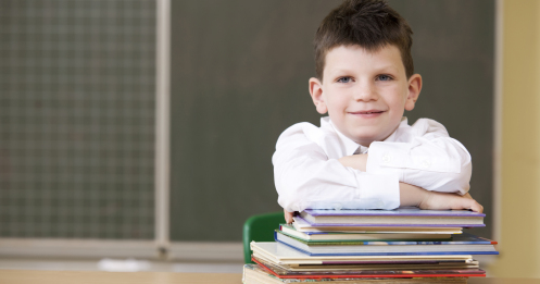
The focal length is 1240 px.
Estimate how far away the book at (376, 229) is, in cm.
149.7
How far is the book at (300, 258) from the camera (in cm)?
149.6
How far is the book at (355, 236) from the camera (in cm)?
149.7
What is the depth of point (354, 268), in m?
1.510
